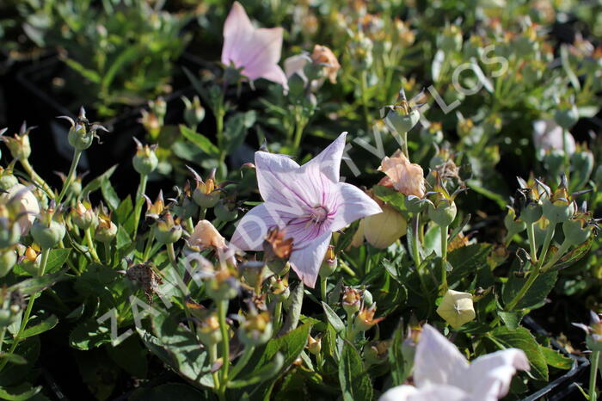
<question>Between the plant stem with buds at (139, 200) and the green leaf at (179, 349), how far is it? Report lengths in millimetres. Reply in plain English.</question>
<answer>Estimated: 101 mm.</answer>
<question>Which has the lower depth value, the plant stem with buds at (139, 200) or the flower petal at (438, 360)? Reply in plain English.</question>
<answer>Going with the flower petal.</answer>
<question>Depth to the green leaf at (179, 349), please. Report lengths in millimetres. Reply in plain English.</question>
<answer>The green leaf at (179, 349) sits about 386 mm away.</answer>
